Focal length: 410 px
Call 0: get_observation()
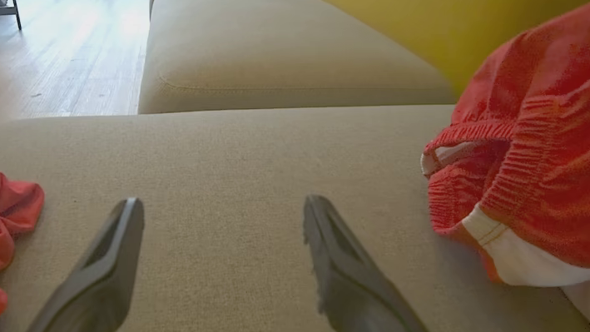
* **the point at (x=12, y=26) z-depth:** 2007 mm
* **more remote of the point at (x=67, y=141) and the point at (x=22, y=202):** The point at (x=67, y=141)
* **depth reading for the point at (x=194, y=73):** 671 mm
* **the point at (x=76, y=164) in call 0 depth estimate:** 338 mm
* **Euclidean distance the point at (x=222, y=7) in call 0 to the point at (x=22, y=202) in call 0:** 894 mm
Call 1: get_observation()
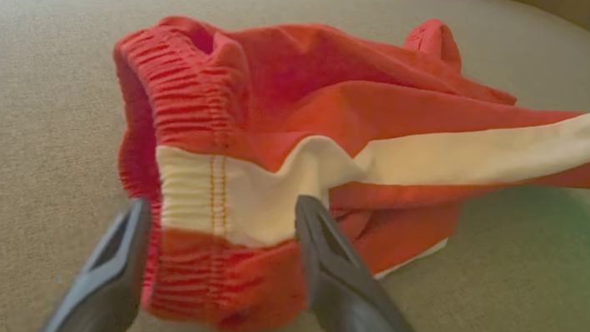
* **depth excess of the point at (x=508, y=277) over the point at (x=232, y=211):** 121 mm
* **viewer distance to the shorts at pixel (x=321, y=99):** 189 mm
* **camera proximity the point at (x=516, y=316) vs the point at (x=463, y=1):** The point at (x=516, y=316)
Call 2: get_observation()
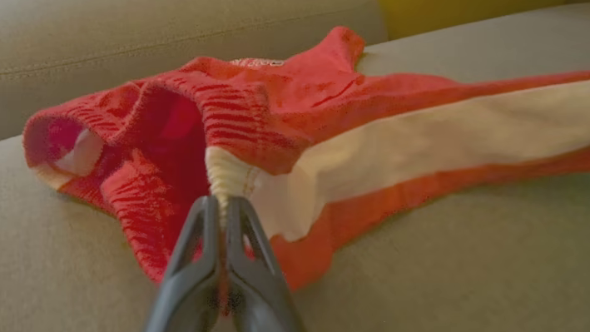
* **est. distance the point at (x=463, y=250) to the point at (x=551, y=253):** 44 mm
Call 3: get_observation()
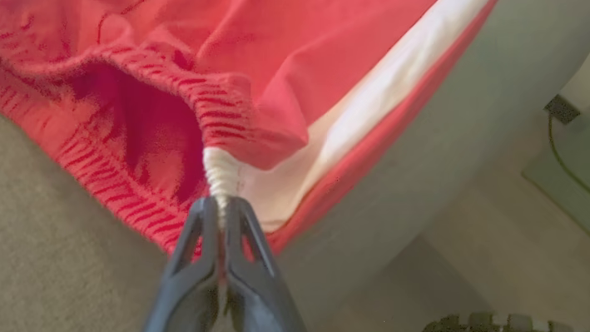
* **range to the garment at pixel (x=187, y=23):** 201 mm
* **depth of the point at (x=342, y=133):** 138 mm
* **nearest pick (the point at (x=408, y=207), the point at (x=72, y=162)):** The point at (x=72, y=162)
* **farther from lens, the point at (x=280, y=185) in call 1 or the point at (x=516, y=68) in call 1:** The point at (x=516, y=68) in call 1
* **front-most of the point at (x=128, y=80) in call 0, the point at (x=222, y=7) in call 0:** The point at (x=222, y=7) in call 0
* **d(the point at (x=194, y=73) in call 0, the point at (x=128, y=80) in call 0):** 995 mm
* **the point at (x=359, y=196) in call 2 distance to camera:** 208 mm
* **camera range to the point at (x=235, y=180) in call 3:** 109 mm
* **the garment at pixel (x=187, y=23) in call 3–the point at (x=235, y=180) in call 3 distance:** 125 mm
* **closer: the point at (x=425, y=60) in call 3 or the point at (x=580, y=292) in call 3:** The point at (x=425, y=60) in call 3
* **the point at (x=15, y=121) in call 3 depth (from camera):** 150 mm
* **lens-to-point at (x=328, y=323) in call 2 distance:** 170 mm
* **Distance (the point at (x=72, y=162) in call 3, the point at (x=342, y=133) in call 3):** 102 mm
